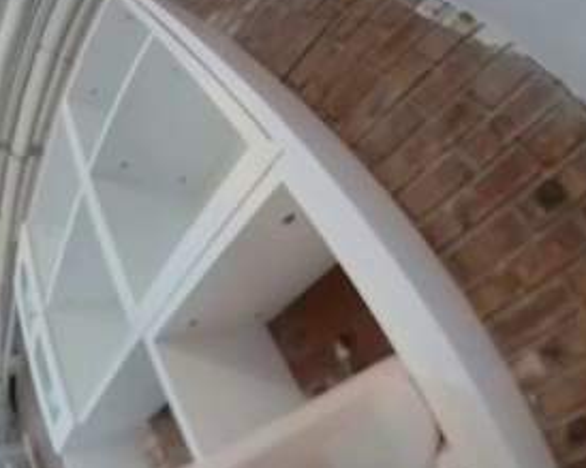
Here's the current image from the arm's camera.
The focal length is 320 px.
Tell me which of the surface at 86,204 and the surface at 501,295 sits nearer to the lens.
The surface at 501,295.
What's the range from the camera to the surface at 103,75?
Roughly 64 cm.
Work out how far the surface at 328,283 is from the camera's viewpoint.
55 cm.
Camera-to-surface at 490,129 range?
Looks like 44 cm.
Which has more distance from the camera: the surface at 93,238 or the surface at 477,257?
The surface at 93,238 is deeper.
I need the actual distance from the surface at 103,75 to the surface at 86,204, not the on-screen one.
Estimated: 32 cm.
